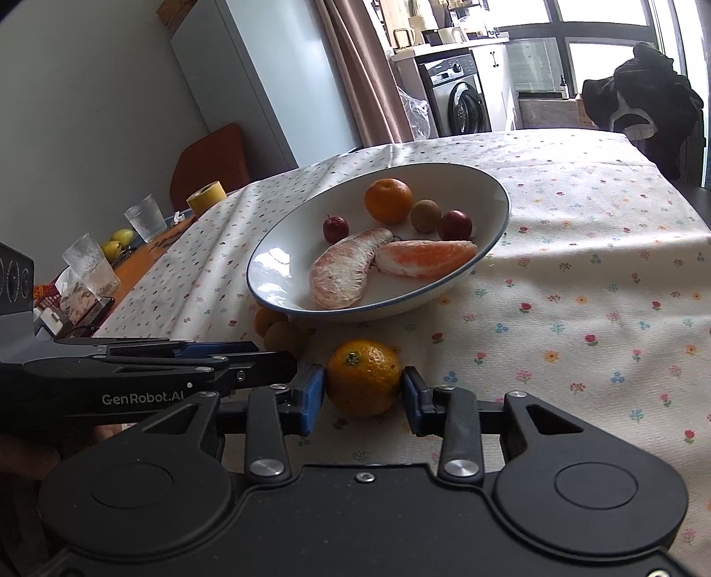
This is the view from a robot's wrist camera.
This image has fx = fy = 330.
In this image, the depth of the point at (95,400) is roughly 3.3 inches.
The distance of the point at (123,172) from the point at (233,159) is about 20.4 inches.
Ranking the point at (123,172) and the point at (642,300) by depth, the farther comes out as the point at (123,172).
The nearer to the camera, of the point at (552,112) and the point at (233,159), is the point at (233,159).
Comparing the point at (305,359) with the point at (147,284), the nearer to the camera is the point at (305,359).
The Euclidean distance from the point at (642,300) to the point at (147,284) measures 22.5 inches.
